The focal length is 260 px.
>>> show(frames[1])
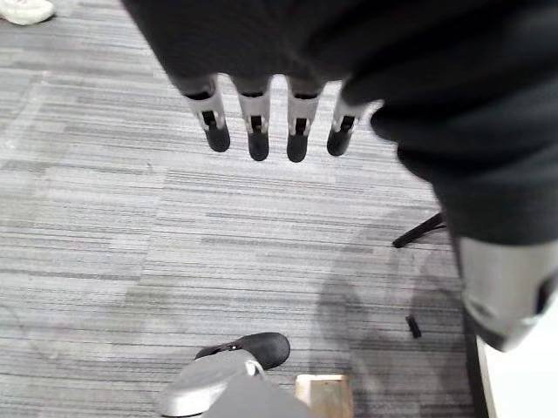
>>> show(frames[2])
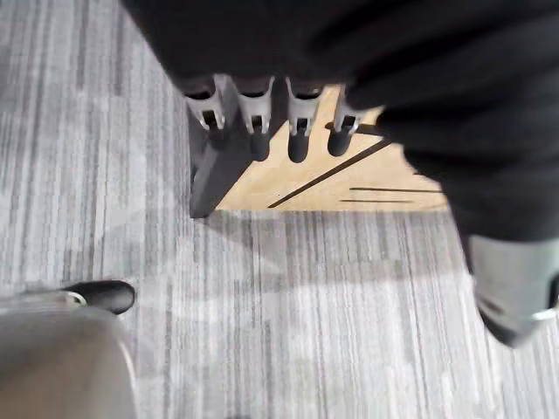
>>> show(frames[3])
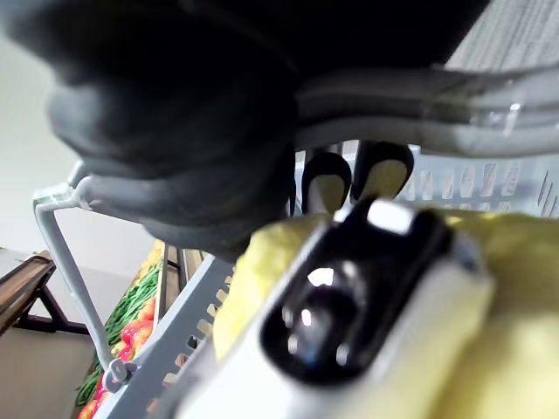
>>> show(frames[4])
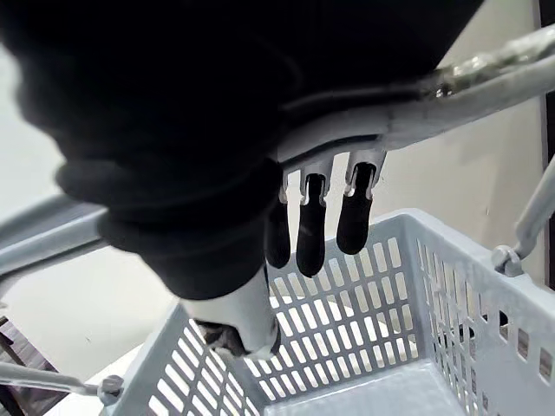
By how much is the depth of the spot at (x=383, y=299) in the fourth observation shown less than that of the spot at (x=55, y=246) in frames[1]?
23.2cm.

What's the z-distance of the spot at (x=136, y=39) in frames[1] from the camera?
77.9cm.

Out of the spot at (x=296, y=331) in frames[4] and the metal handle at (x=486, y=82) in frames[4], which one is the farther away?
The spot at (x=296, y=331) in frames[4].

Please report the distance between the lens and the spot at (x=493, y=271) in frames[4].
13.7cm.

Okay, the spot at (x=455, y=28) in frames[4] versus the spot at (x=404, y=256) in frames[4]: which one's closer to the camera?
The spot at (x=455, y=28) in frames[4].

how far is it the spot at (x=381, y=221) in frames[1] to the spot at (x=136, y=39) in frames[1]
86.9cm.

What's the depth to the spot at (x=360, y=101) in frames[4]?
7.3cm.

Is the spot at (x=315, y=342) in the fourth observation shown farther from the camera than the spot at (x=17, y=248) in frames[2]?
Nope.

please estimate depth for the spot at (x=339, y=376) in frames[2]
69.8cm.

